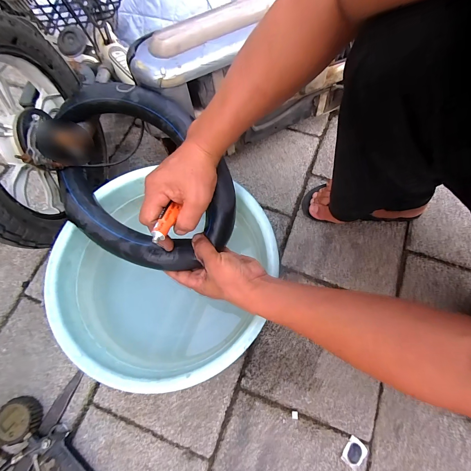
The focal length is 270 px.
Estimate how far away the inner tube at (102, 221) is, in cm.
45.1
